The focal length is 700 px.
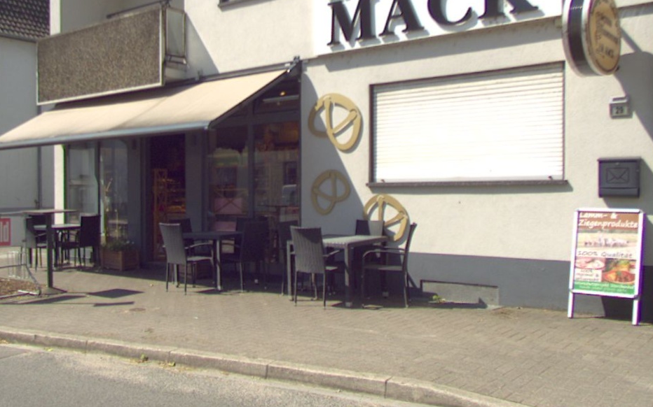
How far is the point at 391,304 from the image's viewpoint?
872cm

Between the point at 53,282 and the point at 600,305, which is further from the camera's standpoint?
the point at 53,282

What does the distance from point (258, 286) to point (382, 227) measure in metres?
2.09

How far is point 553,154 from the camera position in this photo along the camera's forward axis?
819 centimetres

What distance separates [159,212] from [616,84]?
7500 mm

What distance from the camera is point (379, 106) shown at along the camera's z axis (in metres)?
9.34

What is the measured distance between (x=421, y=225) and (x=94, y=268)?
6400 mm

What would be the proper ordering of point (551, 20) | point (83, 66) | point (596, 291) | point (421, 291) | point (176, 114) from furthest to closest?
point (83, 66) > point (176, 114) > point (421, 291) > point (551, 20) > point (596, 291)

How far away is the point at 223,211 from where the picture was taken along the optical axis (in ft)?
36.5

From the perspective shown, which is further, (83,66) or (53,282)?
(83,66)

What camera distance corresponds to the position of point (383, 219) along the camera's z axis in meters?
9.27

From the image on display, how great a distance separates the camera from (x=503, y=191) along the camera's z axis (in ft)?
27.7

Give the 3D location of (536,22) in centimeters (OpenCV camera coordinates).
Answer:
(230, -197, 823)

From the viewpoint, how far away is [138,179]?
11967 millimetres

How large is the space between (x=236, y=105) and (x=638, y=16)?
15.0 ft

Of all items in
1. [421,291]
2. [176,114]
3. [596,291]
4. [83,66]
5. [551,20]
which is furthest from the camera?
[83,66]

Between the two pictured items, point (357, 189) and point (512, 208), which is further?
point (357, 189)

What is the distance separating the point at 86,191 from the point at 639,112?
386 inches

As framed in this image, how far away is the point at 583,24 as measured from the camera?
7917 mm

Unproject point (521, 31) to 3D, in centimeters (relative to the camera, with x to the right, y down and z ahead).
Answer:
(216, -188, 827)

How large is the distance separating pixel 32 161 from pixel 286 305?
18587 millimetres

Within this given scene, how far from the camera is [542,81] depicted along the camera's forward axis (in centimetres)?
825

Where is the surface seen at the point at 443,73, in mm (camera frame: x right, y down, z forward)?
(1388, -1544, 8830)
